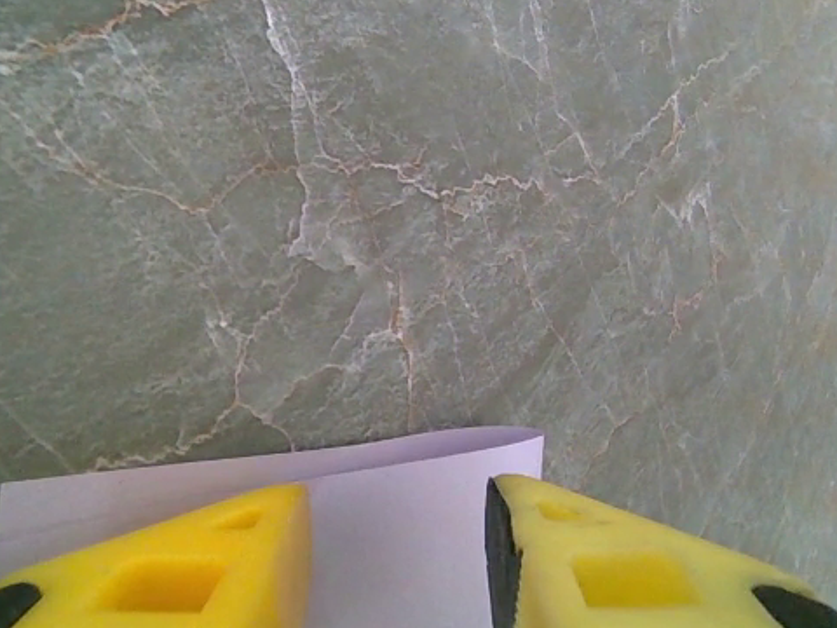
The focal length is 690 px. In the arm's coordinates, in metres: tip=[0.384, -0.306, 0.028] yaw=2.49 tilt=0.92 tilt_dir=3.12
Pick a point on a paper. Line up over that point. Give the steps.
Paper: pixel (398, 506)
Going straight down, the gripper lands at: (324, 491)
Error right in the image ≈ 0.016 m
Error up in the image ≈ -0.006 m
Image right, in the arm's axes = (cos(yaw), sin(yaw)) = (cos(2.49), sin(2.49)) = (-0.795, 0.606)
Image up, in the arm's axes = (-sin(yaw), cos(yaw)) = (-0.606, -0.795)
Move = error right × image right + error up × image up = 0.016 × (-0.795, 0.606) + (-0.006) × (-0.606, -0.795) = (-0.009, 0.014) m
New position = tip + move = (0.384, -0.306) + (-0.009, 0.014) = (0.375, -0.292) m
Distance to move = √((-0.009)² + 0.014²) = 0.017 m
Lined up to begin with (within 0.02 m)? 0.017 < 0.02, so yes
